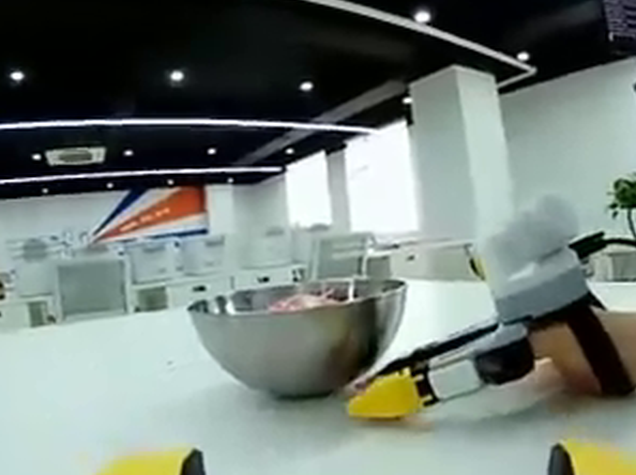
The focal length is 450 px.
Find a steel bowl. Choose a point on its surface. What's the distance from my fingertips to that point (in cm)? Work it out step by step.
Where the fingertips would meet: pixel (368, 411), depth ≈ 12.4 cm
Steel bowl: pixel (292, 356), depth ≈ 32.1 cm
Forward = object depth − fingertip depth = 32.1 − 12.4 = 19.7 cm
Right of the fingertips ≈ -6.0 cm
Down from the fingertips ≈ 3.7 cm
Total distance = √(forward² + right² + down²) = √(19.7² + (-6.0)² + 3.7²) = 20.9 cm
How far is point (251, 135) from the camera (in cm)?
600.3
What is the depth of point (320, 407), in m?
0.352
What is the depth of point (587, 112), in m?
4.685
